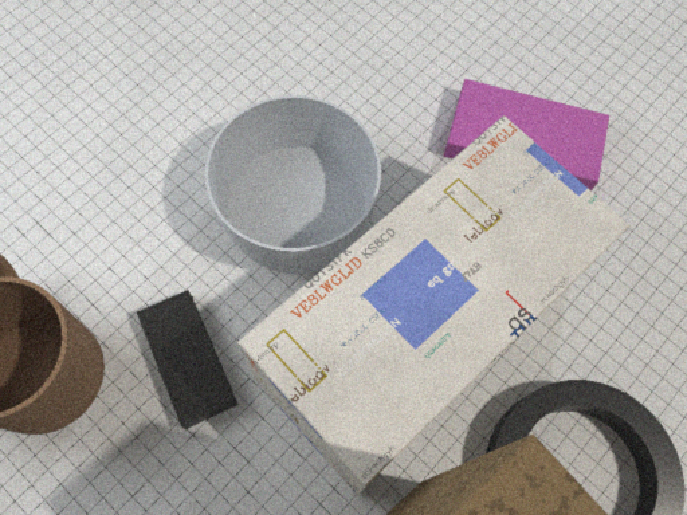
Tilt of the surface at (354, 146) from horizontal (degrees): 85
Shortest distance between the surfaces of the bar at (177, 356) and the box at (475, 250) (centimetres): 1.5
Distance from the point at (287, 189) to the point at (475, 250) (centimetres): 15.8
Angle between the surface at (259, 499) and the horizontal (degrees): 0
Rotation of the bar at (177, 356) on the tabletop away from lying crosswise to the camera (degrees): 64
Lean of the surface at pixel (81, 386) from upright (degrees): 1
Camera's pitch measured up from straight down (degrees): 21
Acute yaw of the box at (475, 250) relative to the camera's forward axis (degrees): 43
